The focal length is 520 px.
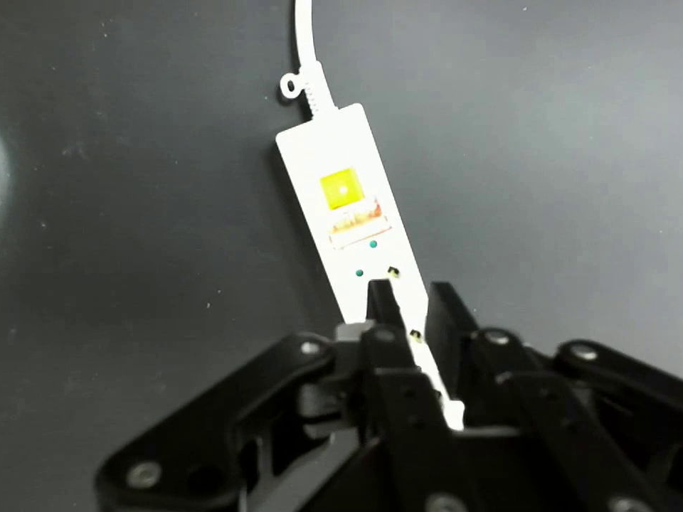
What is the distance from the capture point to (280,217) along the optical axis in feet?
1.056

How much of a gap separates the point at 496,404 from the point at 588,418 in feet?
0.078

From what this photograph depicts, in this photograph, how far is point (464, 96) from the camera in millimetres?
317

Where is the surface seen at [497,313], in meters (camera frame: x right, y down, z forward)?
(0.101, 0.038, 0.345)

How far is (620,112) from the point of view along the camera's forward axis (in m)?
0.326

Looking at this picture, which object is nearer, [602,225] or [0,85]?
[0,85]

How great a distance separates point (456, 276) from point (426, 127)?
3.77 inches

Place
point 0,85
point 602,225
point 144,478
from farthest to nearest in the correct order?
point 602,225, point 0,85, point 144,478

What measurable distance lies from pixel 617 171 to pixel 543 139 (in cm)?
5.2

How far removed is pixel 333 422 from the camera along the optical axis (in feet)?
0.404

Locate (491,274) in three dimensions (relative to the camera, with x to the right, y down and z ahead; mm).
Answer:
(96, 12, 340)

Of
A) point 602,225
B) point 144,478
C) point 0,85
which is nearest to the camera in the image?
point 144,478

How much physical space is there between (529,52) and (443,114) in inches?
2.40

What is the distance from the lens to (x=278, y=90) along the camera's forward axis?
30.7cm

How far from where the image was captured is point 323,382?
0.118 m

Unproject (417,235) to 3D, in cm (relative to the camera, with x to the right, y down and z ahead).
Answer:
(4.8, -1.3, 33.1)

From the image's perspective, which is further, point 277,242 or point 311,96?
point 277,242

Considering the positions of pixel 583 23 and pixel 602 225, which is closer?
pixel 583 23

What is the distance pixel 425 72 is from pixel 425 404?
0.259 metres

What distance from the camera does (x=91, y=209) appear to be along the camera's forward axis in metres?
0.312

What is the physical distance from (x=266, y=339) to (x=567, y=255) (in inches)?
7.89

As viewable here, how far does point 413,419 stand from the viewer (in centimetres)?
9.1

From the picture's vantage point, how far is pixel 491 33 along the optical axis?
0.311 metres
